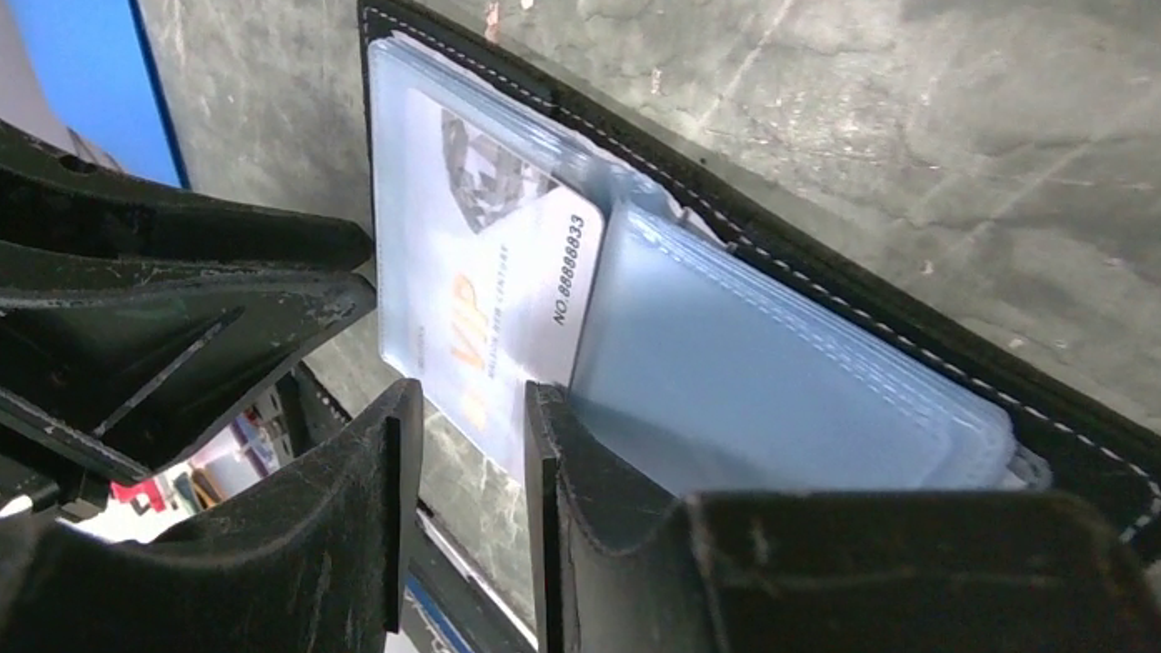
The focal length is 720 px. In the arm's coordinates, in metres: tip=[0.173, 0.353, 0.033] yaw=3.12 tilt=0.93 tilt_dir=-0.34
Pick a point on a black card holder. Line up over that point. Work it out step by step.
Black card holder: at (1118, 465)
Going straight down, the gripper lands at: (560, 353)
Offset right in the picture ≈ 0.090 m
Offset up in the picture ≈ 0.043 m (measured parallel to the ground, though from here the point appears below the landing spot)
Picture right, in the arm's axes = (cos(yaw), sin(yaw)) = (cos(3.12), sin(3.12)) = (-1.000, 0.022)
Picture up, in the arm's axes = (-sin(yaw), cos(yaw)) = (-0.022, -1.000)
Move = offset right × picture right + offset up × picture up = 0.090 × (-1.000, 0.022) + 0.043 × (-0.022, -1.000) = (-0.091, -0.041) m
Goal = tip + move = (0.173, 0.353) + (-0.091, -0.041) = (0.082, 0.312) m
Length of the move = √((-0.091)² + (-0.041)²) = 0.100 m
Lined up already (within 0.02 m)? 0.100 ≥ 0.02, so no
